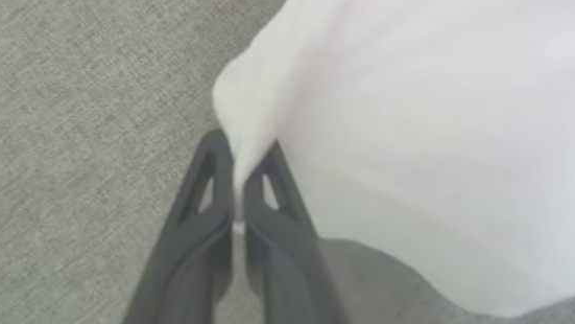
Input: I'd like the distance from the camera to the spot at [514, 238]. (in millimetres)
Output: 129
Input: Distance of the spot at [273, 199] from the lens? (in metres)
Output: 0.092
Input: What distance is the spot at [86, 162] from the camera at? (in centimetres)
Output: 16.4
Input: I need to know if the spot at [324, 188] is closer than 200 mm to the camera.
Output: yes
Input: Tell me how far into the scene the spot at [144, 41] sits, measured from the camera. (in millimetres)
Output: 164
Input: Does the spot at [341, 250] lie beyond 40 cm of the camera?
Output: no
